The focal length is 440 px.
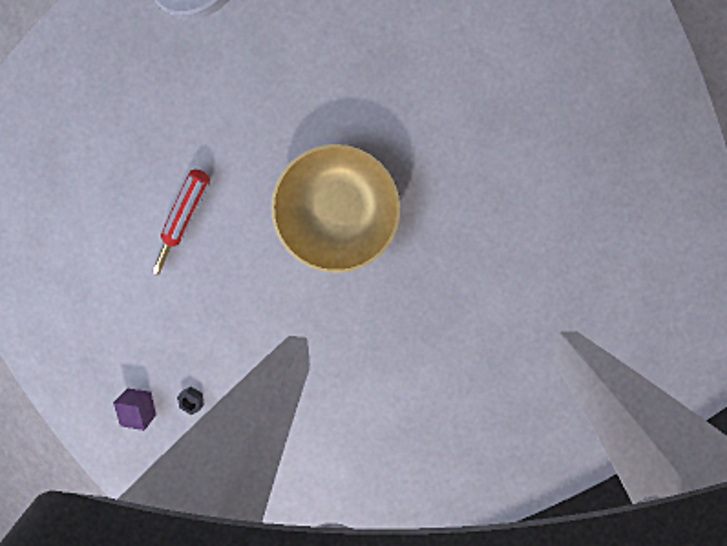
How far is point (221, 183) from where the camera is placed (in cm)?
38.7

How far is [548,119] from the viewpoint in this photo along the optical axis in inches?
13.85

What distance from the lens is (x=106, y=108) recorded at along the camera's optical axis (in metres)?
0.372

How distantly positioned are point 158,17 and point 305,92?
6.82 inches

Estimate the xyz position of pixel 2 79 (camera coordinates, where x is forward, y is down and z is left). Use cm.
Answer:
(36.4, -22.6, 42.7)

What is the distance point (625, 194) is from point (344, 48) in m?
0.291

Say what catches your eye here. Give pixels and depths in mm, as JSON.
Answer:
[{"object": "screwdriver", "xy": [181, 212], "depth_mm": 376}, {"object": "nut", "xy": [187, 404], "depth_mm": 452}, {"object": "bowl", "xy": [335, 209], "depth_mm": 384}, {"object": "block", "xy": [136, 409], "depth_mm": 429}]

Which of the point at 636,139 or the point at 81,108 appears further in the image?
the point at 81,108

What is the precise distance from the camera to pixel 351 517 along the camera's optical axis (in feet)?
1.622

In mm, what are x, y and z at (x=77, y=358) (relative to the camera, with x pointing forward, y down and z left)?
(456, 101, 350)

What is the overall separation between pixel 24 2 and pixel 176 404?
137.6cm

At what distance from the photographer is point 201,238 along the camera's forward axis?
403 mm

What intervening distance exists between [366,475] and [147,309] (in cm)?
30.5

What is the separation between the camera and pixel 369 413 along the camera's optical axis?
1.464 ft

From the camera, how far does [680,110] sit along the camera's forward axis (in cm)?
33.5

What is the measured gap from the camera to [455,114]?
358mm
